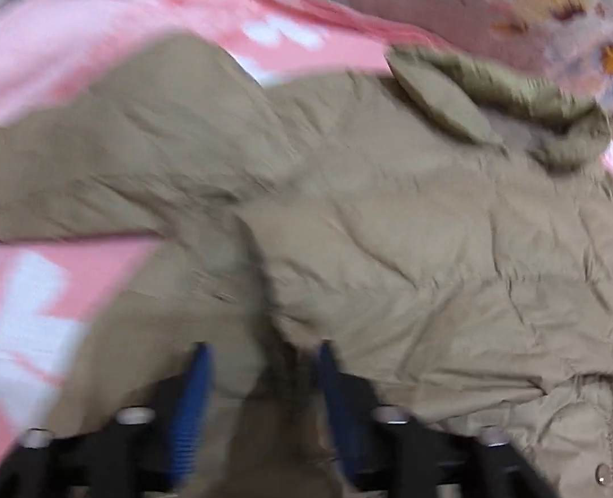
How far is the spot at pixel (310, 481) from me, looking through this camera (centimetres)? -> 10.3
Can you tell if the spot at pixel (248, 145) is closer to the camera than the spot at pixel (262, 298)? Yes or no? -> no
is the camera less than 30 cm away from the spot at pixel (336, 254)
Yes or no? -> yes
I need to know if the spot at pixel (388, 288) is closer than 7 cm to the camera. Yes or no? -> no
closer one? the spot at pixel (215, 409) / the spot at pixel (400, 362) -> spot at pixel (215, 409)
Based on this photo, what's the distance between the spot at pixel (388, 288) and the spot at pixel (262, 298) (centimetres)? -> 5.9
